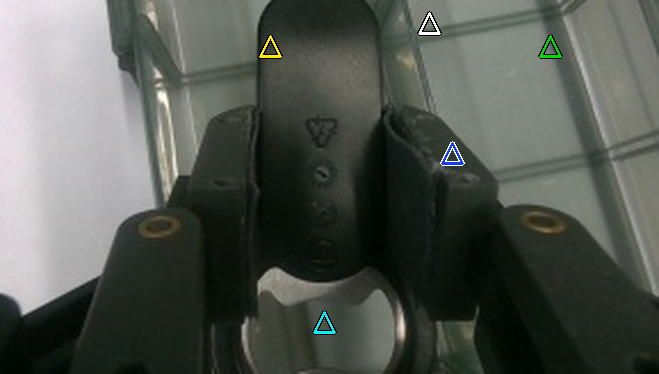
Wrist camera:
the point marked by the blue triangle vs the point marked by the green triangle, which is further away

The point marked by the green triangle is more distant.

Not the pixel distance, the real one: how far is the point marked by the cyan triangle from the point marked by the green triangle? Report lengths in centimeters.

approx 11 cm

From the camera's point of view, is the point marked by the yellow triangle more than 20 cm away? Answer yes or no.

no

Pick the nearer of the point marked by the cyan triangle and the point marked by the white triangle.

That's the point marked by the cyan triangle.

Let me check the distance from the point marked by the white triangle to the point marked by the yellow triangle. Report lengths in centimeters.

Roughly 9 cm.

